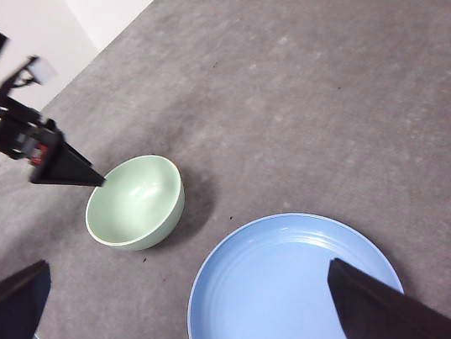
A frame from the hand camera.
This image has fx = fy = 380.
Operator: Left or right: which way must the jaws travel to line up with the green bowl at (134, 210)?
Robot: Pretty sure it's left.
Operator: Measure how far the blue plate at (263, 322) sits above or below the gripper's centerline in the wrist view. In inches, please.
Robot: Target offset 7.6 inches down.
Operator: what sideways move puts the gripper in line with the blue plate? In inches, please.
Robot: 2.9 inches right.
Operator: tcp to the green bowl along the approach axis, how far
In inches, please.
Robot: 14.8 inches from the fingertips.
